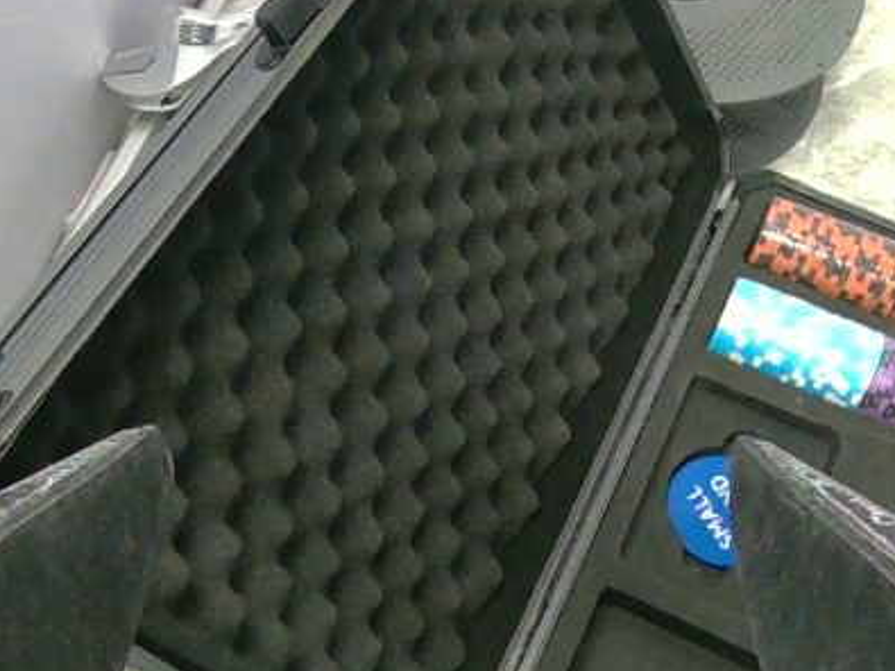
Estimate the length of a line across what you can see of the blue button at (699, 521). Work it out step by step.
Real size: about 4.6 cm
Endpoints: (696, 456), (701, 563)
Size in the image = sqrt((701 - 696)^2 + (563 - 456)^2) = 107 px
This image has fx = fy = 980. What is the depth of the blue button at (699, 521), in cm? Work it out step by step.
Depth = focal length * real size / size in the image = 980 * 4.6 / 107 = 42.1 cm
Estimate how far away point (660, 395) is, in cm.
41.9
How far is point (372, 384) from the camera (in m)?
0.334
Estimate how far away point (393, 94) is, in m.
0.333
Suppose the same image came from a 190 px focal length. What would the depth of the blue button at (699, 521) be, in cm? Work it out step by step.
Depth = focal length * real size / size in the image = 190 * 4.6 / 107 = 8.2 cm
